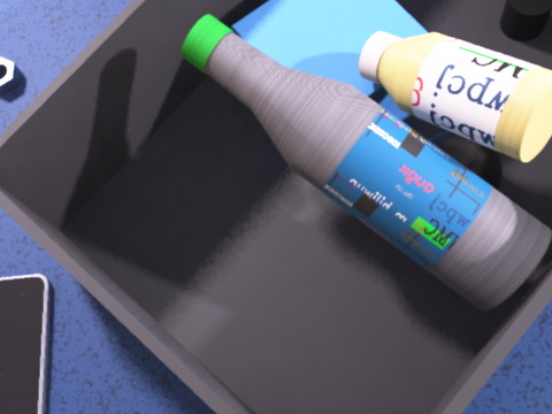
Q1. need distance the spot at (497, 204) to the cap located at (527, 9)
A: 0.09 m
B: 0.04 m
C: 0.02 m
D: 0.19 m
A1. D

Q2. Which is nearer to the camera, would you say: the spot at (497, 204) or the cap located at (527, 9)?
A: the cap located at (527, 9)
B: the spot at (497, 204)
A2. B

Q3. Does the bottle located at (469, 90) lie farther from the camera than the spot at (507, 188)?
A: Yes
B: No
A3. B

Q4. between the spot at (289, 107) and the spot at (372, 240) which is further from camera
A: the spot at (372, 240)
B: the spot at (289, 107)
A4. A

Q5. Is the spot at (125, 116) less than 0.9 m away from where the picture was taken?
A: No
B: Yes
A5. B

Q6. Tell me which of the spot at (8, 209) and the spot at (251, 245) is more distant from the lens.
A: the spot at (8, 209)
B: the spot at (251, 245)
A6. B

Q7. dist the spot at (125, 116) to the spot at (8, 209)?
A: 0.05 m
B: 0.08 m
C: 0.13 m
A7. C

